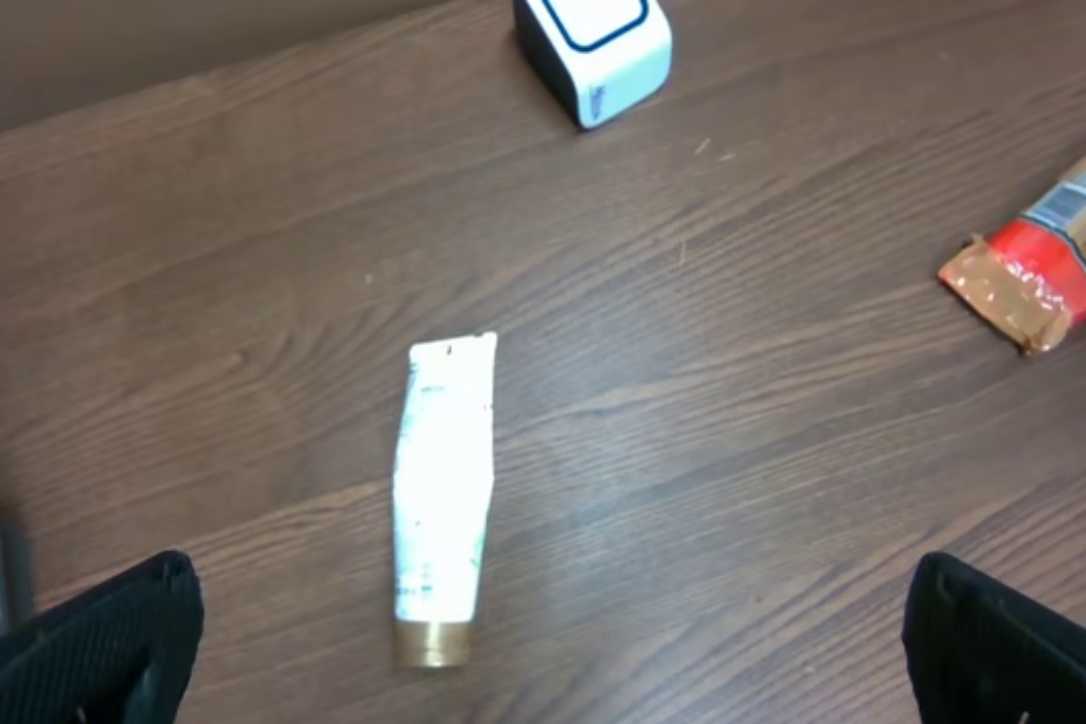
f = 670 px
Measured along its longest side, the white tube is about 214 millimetres.
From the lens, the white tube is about 448 millimetres away.
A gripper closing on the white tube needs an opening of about 62 millimetres.
